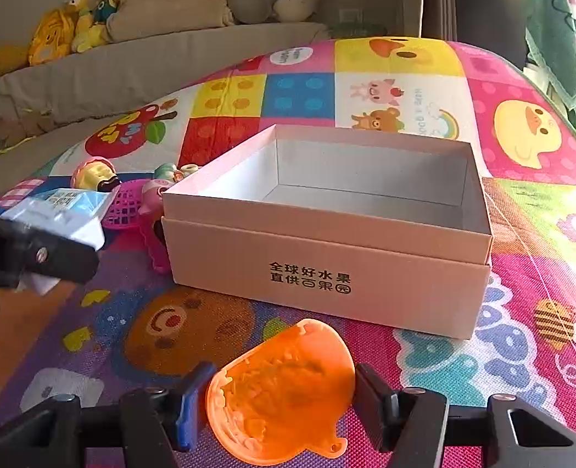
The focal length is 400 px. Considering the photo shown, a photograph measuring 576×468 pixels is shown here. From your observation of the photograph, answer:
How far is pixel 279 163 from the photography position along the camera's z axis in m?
0.431

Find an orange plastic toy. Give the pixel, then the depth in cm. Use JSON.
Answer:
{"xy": [283, 391], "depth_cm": 11.3}

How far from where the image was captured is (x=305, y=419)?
0.365 feet

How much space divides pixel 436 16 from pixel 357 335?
841mm

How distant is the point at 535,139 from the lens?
0.514 m

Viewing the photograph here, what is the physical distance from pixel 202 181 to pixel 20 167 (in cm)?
95.3

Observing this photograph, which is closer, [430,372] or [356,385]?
[356,385]

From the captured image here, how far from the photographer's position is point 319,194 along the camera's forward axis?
415mm

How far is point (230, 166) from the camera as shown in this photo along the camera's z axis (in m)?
0.333

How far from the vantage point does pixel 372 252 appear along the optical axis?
0.216 meters

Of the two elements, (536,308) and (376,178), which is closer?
(536,308)

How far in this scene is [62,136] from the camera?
1.204 metres

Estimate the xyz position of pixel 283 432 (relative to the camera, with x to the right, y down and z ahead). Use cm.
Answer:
(-0.1, 5.8, 11.1)

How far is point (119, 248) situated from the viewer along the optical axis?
336 millimetres

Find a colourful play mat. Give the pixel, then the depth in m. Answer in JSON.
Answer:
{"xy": [552, 210], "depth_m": 0.399}

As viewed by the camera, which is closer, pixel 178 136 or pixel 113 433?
pixel 113 433

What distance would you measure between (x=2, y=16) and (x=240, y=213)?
217.7cm

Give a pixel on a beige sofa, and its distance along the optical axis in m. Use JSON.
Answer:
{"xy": [113, 67], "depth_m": 1.306}

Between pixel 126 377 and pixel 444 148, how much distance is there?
1.074 ft

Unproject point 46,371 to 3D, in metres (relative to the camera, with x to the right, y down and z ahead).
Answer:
(-0.146, 0.080, 0.205)
